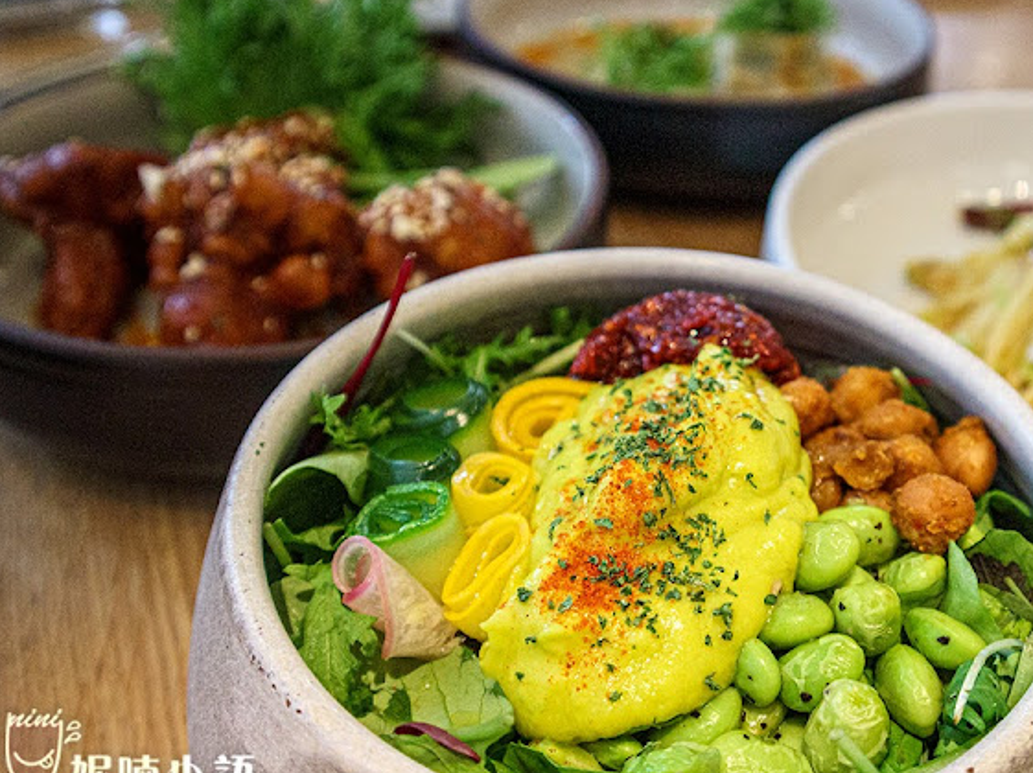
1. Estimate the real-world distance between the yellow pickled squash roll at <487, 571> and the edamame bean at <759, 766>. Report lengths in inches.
2.5
